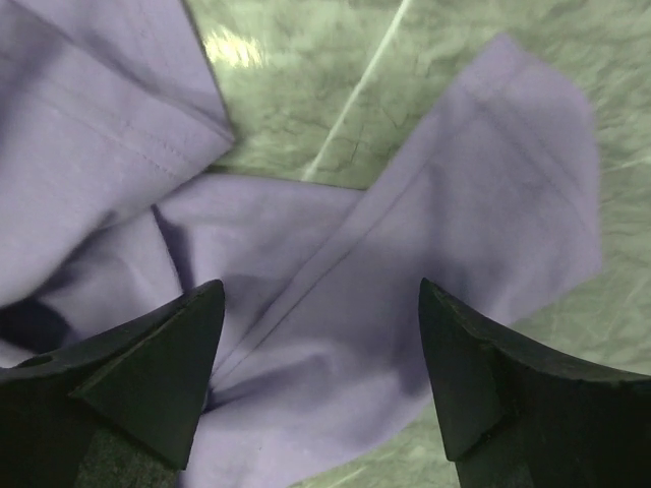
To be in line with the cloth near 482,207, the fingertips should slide 59mm to the right.
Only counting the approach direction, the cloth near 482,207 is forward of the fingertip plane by 21mm.
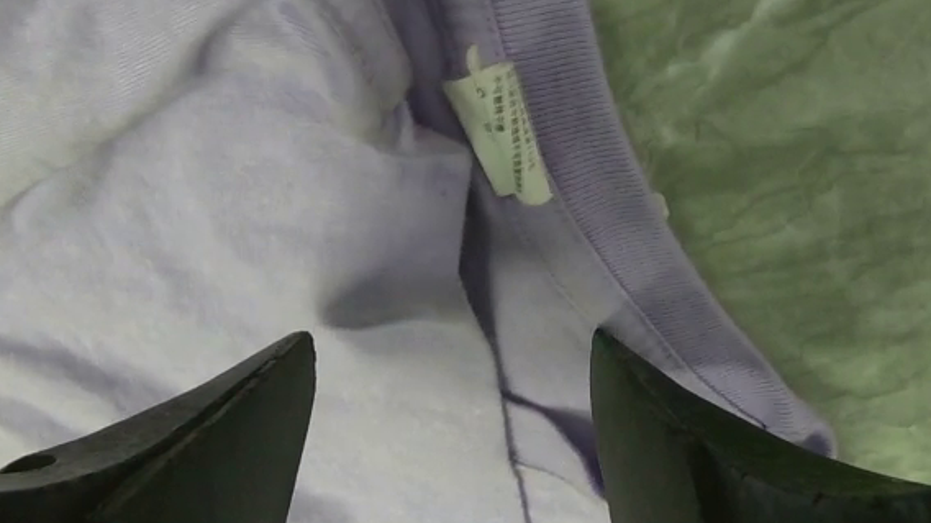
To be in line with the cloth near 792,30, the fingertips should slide 57mm to the right.
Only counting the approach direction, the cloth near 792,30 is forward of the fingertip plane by 15mm.
